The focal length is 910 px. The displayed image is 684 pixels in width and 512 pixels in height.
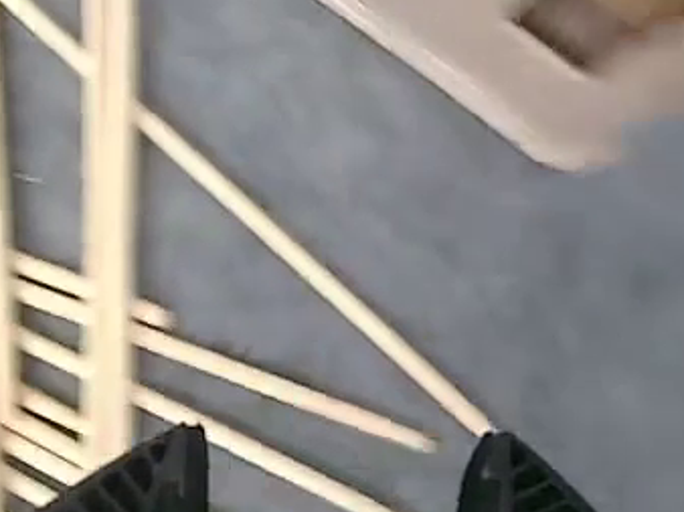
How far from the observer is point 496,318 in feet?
0.86

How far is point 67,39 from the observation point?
9.94 inches

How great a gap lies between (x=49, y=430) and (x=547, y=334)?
0.467 feet

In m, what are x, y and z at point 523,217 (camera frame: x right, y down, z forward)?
(0.051, -0.011, 0.265)

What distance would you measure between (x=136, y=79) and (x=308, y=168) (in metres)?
0.05

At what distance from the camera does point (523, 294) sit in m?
0.26

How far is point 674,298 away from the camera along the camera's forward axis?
0.881 ft

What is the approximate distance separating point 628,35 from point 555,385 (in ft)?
0.37

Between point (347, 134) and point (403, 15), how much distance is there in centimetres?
3.7

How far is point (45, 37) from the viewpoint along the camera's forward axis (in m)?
0.25

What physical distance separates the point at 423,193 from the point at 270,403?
0.07 metres

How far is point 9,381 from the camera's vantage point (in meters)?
0.24

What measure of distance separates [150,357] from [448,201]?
0.311ft

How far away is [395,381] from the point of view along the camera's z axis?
258 mm

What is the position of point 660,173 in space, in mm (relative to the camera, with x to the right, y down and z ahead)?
(91, -23, 270)

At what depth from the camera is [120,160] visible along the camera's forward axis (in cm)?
24.9

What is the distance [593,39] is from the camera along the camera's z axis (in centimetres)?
19.0

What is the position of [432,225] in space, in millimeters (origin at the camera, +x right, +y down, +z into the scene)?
(25, -9, 262)
